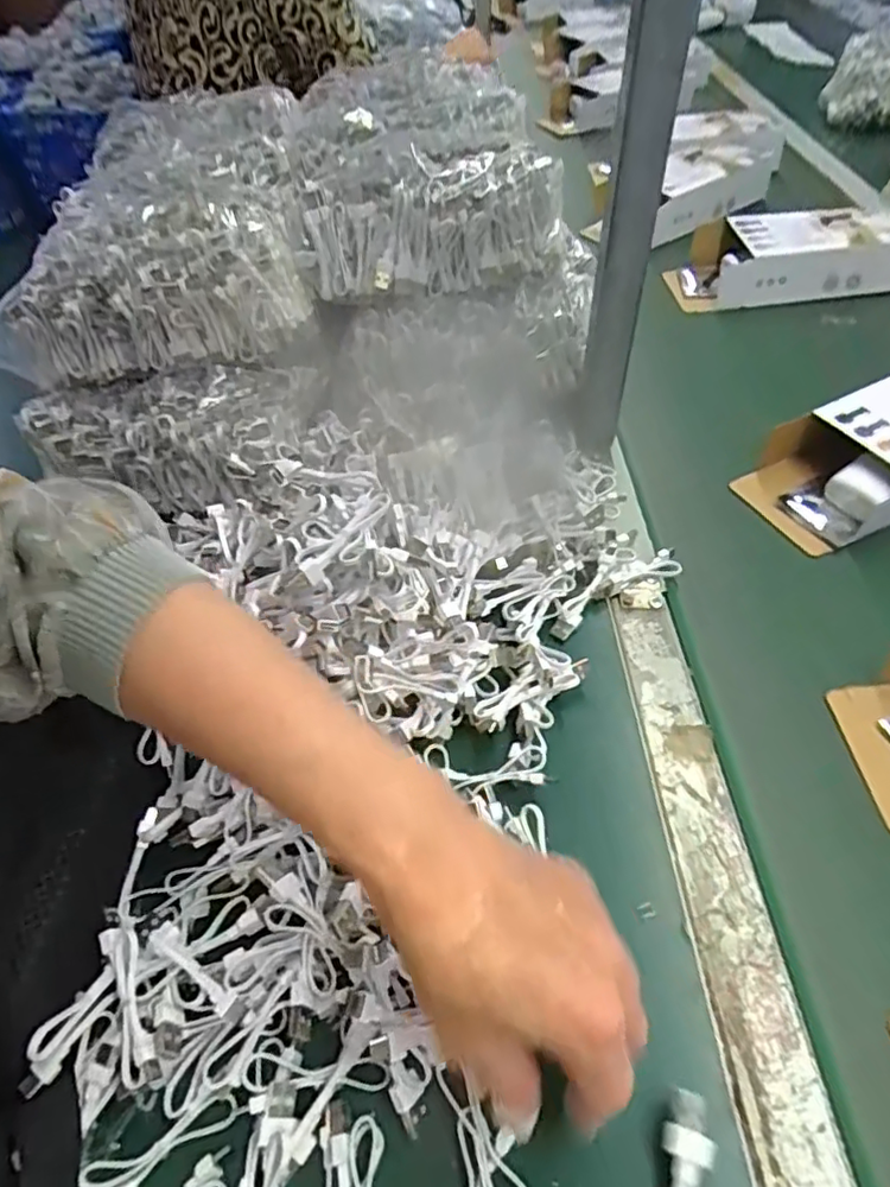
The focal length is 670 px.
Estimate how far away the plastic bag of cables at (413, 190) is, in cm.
64.4
